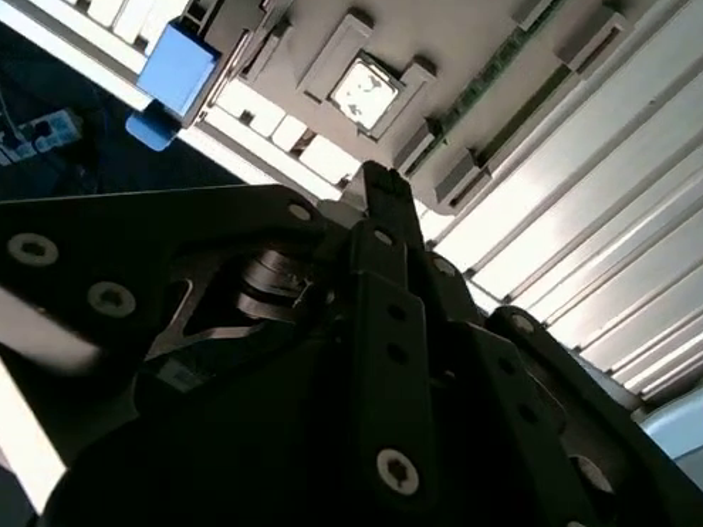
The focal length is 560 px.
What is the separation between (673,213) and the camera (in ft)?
1.289

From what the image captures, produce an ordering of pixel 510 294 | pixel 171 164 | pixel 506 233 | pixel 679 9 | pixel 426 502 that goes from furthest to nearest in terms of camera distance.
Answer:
pixel 171 164 → pixel 510 294 → pixel 506 233 → pixel 679 9 → pixel 426 502

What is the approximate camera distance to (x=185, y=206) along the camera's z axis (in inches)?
3.95

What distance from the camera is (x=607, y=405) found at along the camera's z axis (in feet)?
0.366

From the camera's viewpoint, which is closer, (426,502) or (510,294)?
(426,502)

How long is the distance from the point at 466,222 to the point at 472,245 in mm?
20

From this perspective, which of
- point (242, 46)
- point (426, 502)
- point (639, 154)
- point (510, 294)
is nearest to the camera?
point (426, 502)

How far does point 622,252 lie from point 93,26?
0.390m

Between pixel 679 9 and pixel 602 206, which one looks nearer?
pixel 679 9

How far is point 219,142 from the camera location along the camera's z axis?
0.377 metres

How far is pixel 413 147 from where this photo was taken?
1.130ft

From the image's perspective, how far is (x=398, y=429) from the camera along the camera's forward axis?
0.241 feet

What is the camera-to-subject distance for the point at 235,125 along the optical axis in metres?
0.369

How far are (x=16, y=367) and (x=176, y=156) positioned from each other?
4.179 feet

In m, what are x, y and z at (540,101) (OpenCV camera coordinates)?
(0.113, -0.097, 0.337)

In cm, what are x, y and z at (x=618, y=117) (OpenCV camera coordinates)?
(16.9, -9.3, 35.6)

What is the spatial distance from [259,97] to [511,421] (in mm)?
314

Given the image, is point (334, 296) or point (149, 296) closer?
point (149, 296)

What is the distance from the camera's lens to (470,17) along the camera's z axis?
317 mm

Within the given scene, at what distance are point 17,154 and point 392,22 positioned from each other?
4.073 feet

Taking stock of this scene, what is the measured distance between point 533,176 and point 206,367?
1.395 metres

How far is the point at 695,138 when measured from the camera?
362mm

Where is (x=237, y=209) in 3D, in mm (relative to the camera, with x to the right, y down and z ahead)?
(-22, -10, 107)
